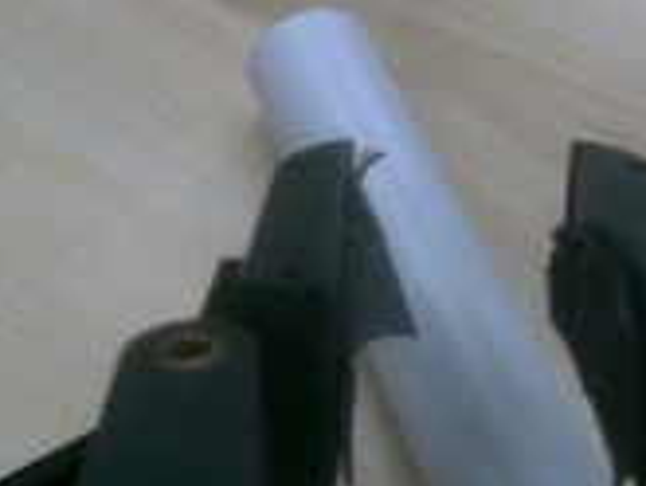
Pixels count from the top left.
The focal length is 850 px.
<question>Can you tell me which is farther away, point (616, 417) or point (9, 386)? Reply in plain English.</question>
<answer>Point (9, 386) is the farther one.</answer>
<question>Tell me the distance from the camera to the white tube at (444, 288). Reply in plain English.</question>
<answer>Its depth is about 13.4 cm.</answer>
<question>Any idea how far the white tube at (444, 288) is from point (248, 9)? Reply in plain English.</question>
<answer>Somewhere around 9.1 cm.</answer>
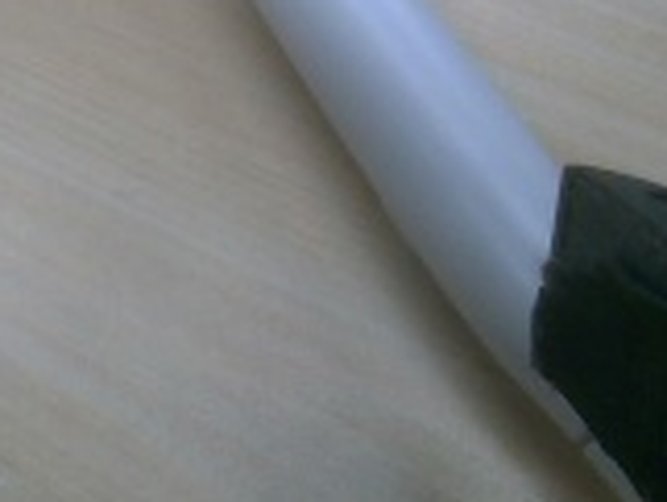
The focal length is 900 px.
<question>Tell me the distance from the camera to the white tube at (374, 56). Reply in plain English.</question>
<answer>Its depth is about 14.9 cm.</answer>
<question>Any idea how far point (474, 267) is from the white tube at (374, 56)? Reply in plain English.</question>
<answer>Somewhere around 3.8 cm.</answer>
